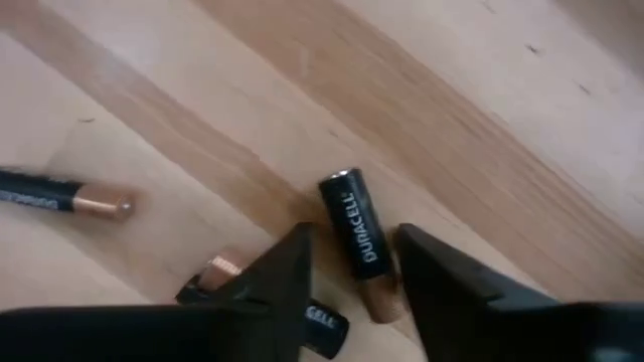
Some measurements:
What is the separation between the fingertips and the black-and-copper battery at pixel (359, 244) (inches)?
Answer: 0.3 inches
